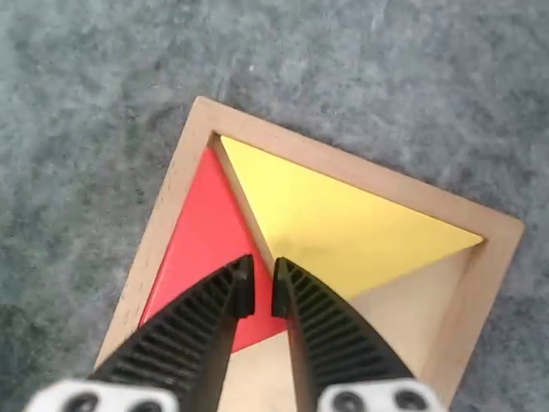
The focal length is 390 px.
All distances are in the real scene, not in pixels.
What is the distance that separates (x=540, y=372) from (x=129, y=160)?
0.563 ft

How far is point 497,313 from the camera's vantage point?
0.14 metres

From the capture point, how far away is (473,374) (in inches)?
5.67

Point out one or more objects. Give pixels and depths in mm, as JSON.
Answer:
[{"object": "red triangle", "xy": [193, 249], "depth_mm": 140}, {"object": "yellow triangle", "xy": [343, 215], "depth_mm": 136}]

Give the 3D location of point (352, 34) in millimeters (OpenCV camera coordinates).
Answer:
(29, -60, 141)

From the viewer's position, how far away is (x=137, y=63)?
5.68 inches

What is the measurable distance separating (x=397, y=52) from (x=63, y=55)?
123mm

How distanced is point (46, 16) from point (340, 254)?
5.50 inches

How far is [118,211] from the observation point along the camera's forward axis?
146 millimetres

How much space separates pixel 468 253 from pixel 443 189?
25 mm

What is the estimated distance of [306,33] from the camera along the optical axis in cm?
14.2

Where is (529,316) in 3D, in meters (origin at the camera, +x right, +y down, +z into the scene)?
(0.095, 0.042, 0.143)

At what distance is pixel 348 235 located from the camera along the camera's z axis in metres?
0.14

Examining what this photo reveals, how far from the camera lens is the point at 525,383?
0.14 m

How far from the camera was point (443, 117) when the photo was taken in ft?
0.46
